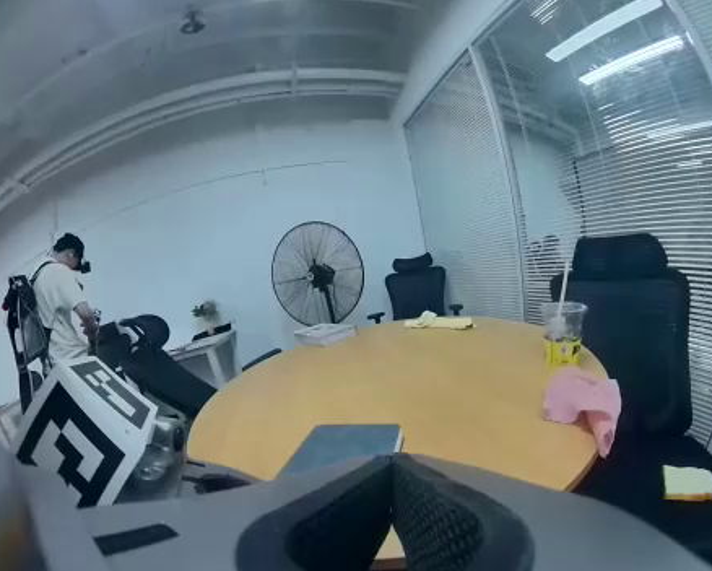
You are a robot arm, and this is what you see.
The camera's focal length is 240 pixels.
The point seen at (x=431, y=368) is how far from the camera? Depth: 0.514 m.
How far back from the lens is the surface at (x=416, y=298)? 1.921 m.
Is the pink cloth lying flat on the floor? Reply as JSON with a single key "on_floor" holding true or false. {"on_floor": false}
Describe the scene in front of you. You are facing a wooden table in a room with white walls, with a book, a pink cloth, a yellow cloth and a clear cup with a straw on it. Dark office chairs stand around the table, a large fan is by the far wall, and windows with blinds are on the right. On the left, a person in a white shirt and dark cap stands near a white box-like object with black square markings.
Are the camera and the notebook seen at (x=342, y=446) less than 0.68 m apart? Yes.
